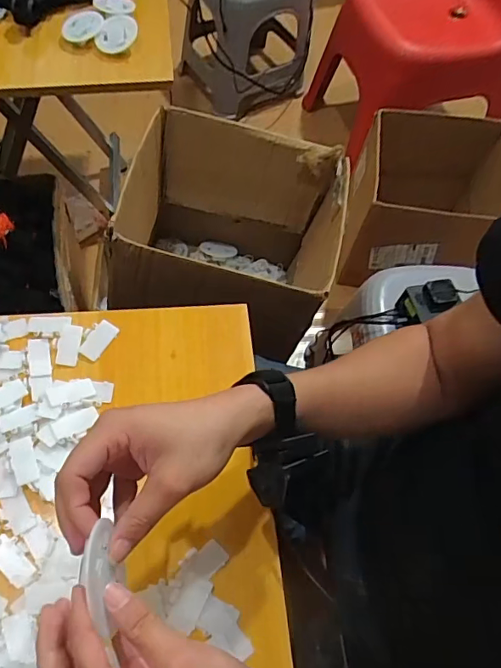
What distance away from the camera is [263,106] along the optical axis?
1.529 m

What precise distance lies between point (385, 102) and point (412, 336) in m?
1.004

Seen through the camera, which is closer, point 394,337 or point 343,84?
point 394,337

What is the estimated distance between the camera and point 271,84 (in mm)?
1490

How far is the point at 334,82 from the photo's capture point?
1530mm

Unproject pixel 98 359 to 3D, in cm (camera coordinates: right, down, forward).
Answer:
(-16.9, 3.1, 50.0)

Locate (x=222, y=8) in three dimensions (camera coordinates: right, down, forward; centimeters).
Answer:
(-8.7, -73.6, 124.2)

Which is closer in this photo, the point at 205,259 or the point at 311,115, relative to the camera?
the point at 205,259

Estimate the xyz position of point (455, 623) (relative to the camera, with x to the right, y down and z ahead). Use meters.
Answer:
(0.176, 0.260, 0.430)

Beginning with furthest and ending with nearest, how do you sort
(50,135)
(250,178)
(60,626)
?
(50,135) → (250,178) → (60,626)

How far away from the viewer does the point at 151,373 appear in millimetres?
506

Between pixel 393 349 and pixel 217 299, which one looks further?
pixel 217 299

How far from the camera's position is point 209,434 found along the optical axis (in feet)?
0.967

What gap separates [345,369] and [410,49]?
3.731 ft

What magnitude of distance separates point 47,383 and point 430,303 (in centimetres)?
57.4

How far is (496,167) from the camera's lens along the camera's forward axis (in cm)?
122.5

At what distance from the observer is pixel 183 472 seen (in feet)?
0.919

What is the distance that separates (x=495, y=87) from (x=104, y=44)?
930mm

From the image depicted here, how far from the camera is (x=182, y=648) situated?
0.234 meters

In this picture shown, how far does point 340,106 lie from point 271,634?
5.125 feet

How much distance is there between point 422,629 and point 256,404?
28.0 cm

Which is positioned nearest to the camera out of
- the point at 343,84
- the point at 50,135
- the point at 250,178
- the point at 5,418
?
the point at 5,418

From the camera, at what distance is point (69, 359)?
492 mm
